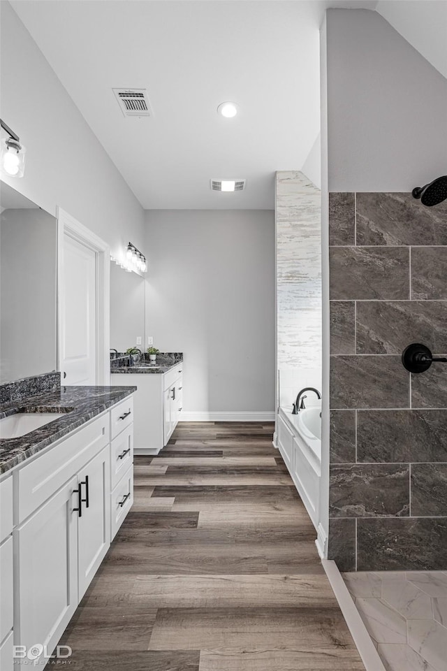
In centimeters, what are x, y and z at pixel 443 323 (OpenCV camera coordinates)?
(108, -6, 200)

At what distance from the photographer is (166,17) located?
207cm

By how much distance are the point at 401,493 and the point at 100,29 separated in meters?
2.84

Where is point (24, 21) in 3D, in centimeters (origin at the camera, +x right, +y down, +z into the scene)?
(-102, -162, 209)

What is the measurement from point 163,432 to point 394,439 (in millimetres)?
2385

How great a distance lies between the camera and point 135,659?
1450 millimetres

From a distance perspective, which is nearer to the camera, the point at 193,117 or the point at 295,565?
the point at 295,565

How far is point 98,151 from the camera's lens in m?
3.32

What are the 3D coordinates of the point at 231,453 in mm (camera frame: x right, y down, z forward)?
(77, 1123, 3881)

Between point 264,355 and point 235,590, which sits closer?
point 235,590

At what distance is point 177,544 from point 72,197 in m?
2.27

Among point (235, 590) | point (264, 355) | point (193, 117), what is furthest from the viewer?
point (264, 355)

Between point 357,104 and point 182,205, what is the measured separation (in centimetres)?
341

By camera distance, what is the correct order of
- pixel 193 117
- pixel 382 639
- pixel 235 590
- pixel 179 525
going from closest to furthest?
pixel 382 639 < pixel 235 590 < pixel 179 525 < pixel 193 117

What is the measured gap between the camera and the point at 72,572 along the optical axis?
1.54 m

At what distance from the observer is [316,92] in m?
2.73

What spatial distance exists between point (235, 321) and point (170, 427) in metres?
1.70

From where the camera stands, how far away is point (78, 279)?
3.10 m

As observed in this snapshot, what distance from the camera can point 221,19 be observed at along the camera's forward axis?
6.87 ft

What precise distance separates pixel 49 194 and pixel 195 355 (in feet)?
10.5

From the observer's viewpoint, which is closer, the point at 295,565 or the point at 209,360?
the point at 295,565

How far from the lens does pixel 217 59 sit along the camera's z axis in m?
2.39

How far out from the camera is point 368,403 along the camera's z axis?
200 cm
